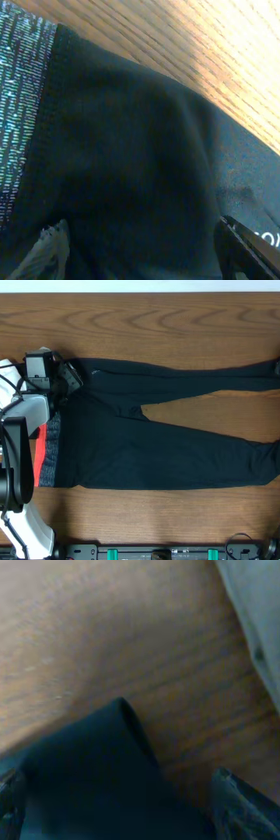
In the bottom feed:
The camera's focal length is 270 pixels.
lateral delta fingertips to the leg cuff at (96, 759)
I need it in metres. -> left 0.009 meters
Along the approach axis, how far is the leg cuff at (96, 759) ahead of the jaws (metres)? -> around 0.015 meters
